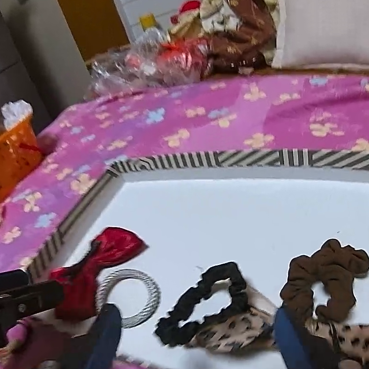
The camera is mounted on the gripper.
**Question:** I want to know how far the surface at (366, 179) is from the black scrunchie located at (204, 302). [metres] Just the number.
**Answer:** 0.201

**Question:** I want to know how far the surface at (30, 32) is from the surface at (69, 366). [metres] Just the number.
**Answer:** 1.927

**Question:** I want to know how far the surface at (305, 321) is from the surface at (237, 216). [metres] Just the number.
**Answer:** 0.136

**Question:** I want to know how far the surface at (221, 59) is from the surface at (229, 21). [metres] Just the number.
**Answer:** 0.154

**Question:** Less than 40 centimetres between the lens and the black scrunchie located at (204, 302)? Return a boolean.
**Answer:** True

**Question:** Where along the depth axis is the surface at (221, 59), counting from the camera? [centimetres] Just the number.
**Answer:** 85.3

